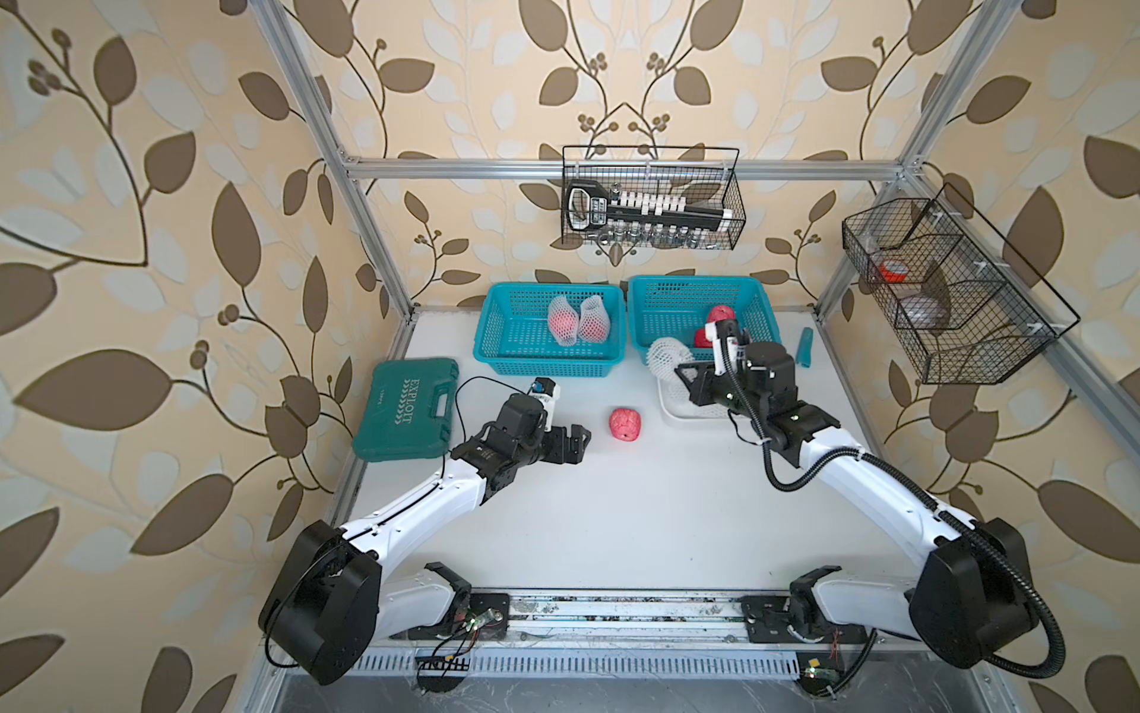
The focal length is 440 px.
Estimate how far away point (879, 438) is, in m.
1.03
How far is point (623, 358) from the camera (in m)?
1.02
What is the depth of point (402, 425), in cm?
94.8
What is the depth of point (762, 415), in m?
0.63
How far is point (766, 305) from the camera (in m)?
1.10
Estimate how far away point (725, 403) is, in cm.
70.5
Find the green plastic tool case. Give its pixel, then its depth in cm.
(408, 412), 96.5 cm
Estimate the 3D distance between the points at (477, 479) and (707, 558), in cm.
49.6
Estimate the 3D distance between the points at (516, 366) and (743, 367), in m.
0.56
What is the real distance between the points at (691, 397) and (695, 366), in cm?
5.5
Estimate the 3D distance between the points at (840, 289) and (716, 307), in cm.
36.0
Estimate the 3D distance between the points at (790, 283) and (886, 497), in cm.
83.5
